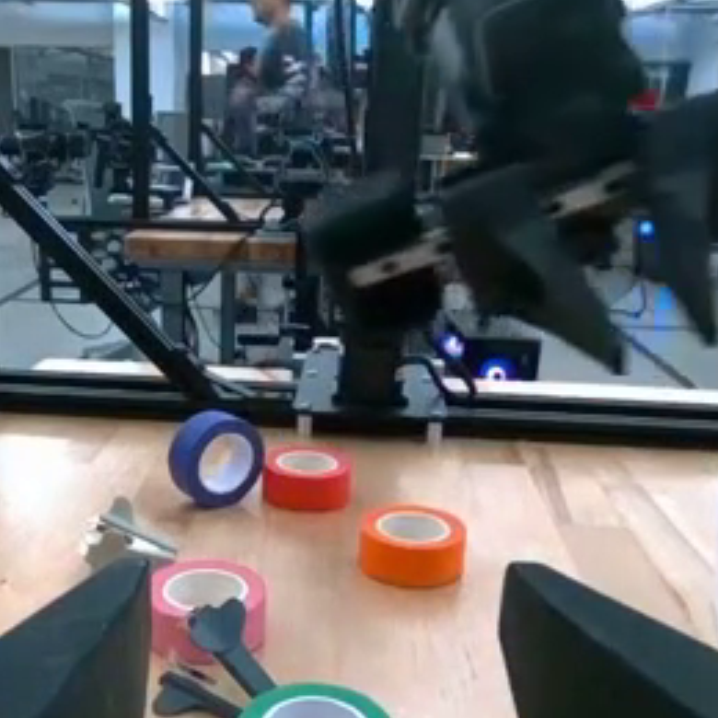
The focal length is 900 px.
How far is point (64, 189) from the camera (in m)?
2.305
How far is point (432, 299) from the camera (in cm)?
34.7
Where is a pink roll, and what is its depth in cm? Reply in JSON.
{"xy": [197, 581], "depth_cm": 46.1}
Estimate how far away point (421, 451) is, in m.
0.717
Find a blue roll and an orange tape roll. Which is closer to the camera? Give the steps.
Blue roll: pixel (216, 490), depth: about 59.6 cm
Orange tape roll: pixel (412, 537), depth: about 52.1 cm
Depths: 52.1 < 59.6
Closer: orange tape roll
